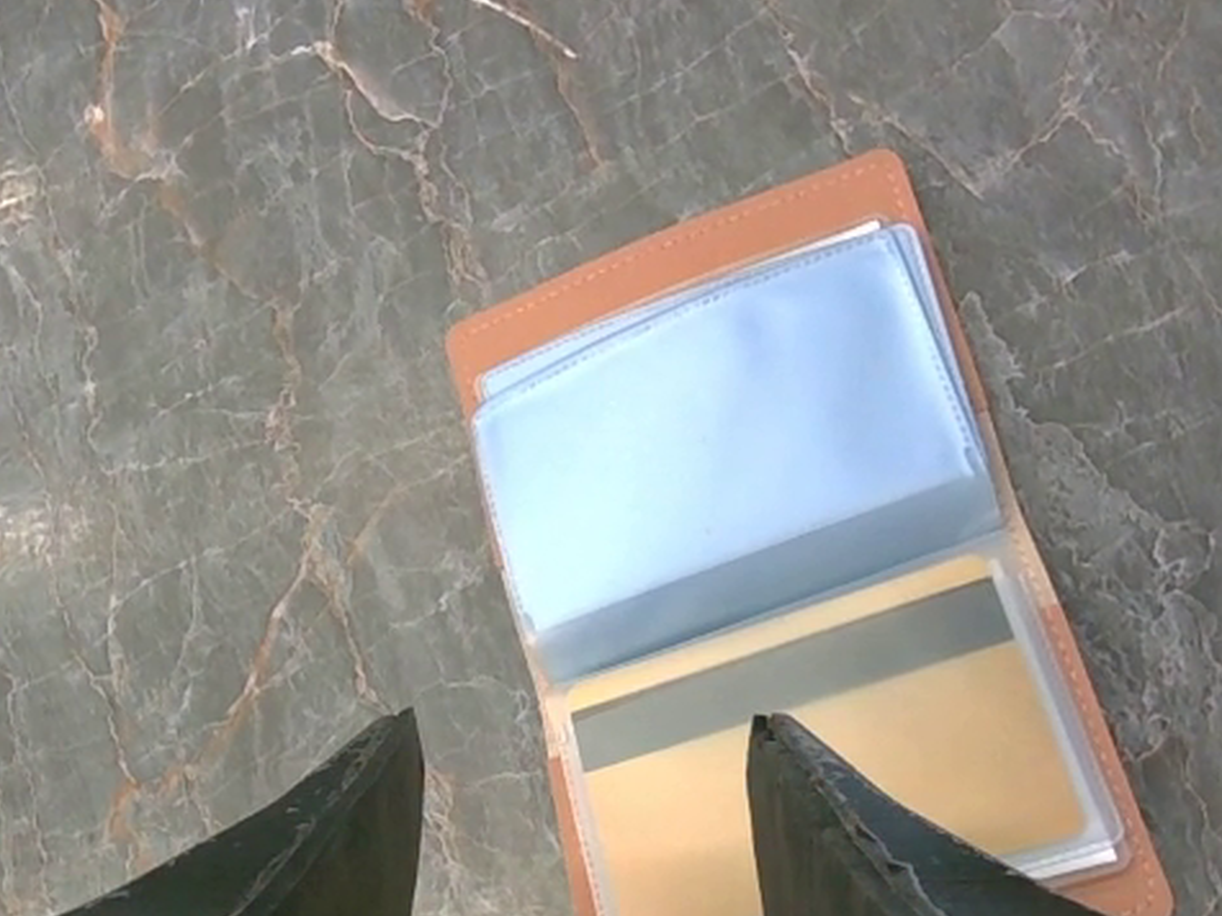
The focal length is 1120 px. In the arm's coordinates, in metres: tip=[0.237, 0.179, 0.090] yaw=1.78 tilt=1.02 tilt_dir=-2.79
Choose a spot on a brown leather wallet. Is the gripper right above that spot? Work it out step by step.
Brown leather wallet: at (845, 196)
Going straight down, the gripper lands at: (667, 737)
Gap right in the image ≈ 0.036 m
Gap up in the image ≈ 0.109 m
Image right, in the arm's axes = (cos(yaw), sin(yaw)) = (cos(1.78), sin(1.78)) = (-0.208, 0.978)
Image up, in the arm's axes = (-sin(yaw), cos(yaw)) = (-0.978, -0.208)
Move = gap right × image right + gap up × image up = 0.036 × (-0.208, 0.978) + 0.109 × (-0.978, -0.208) = (-0.114, 0.013) m
Target = tip + move = (0.237, 0.179) + (-0.114, 0.013) = (0.123, 0.192) m
Distance to move = √((-0.114)² + 0.013²) = 0.115 m
Lined up (within 0.02 m)? 0.115 ≥ 0.02, so no
